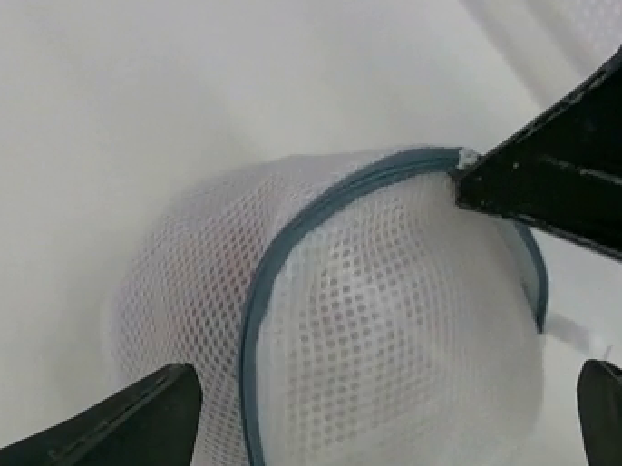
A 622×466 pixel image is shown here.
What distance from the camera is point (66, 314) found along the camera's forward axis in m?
0.374

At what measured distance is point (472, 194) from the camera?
0.251 meters

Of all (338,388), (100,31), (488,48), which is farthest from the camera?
(488,48)

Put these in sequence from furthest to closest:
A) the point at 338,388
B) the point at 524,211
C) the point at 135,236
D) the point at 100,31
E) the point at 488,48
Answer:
the point at 488,48, the point at 100,31, the point at 135,236, the point at 524,211, the point at 338,388

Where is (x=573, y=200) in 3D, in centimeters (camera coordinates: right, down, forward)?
(8.6, -1.1, 22.6)

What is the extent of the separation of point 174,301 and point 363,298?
6.9cm

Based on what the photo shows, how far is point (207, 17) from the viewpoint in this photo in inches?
18.73

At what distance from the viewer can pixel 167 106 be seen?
440 mm

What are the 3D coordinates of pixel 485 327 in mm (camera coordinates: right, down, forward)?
(62, 33, 246)

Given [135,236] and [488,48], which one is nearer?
[135,236]

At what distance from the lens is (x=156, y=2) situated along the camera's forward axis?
18.63 inches

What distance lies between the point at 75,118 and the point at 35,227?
7.2 cm

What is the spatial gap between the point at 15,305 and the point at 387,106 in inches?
9.94

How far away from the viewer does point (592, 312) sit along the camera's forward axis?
16.85 inches

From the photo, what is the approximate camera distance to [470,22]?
1.695 ft

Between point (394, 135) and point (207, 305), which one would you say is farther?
point (394, 135)

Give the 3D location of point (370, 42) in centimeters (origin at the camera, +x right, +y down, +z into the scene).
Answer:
(4.2, -12.9, 49.1)

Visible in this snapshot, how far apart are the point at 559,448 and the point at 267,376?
0.808 feet

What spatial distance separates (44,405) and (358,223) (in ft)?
0.699

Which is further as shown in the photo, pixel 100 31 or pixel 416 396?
pixel 100 31

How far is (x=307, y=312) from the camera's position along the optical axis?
213mm

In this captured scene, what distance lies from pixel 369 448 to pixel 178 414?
10.5cm

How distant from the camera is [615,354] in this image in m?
0.417
